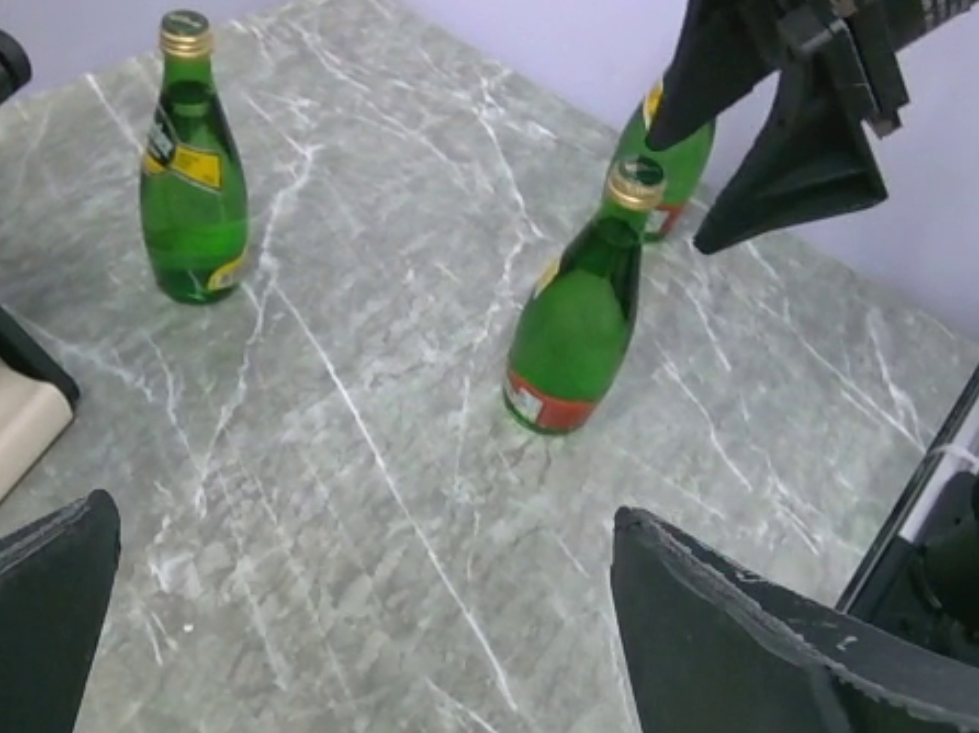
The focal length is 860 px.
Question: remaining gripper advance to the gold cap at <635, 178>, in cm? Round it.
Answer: 28 cm.

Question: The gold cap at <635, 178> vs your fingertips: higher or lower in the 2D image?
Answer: Higher.

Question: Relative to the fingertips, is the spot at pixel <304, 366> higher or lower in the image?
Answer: Higher.

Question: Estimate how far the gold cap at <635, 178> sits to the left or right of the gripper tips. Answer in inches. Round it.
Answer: 5 in right.

